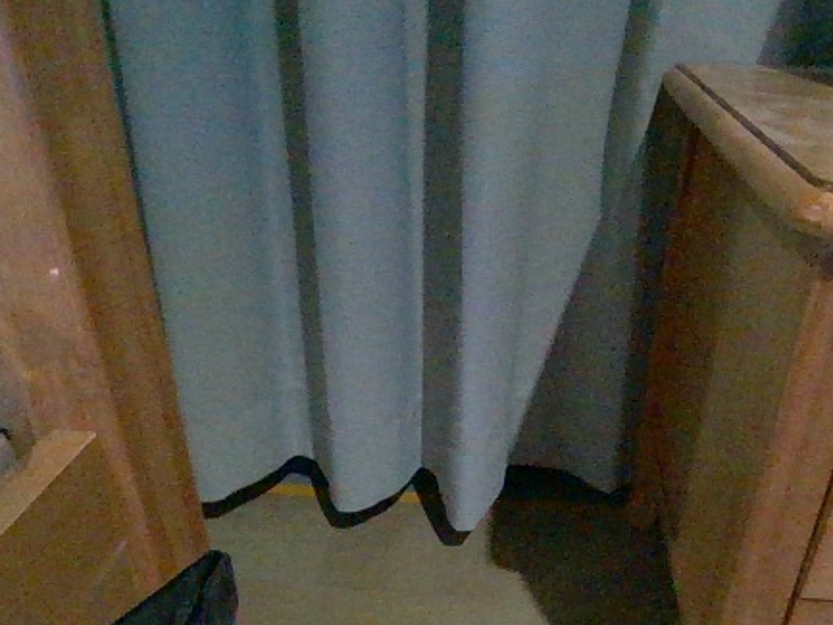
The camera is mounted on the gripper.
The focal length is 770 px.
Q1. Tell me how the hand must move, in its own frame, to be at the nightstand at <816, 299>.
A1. Right by 15.3 centimetres; down by 5.8 centimetres; forward by 25.9 centimetres.

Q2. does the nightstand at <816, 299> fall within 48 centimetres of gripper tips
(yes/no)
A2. Yes.

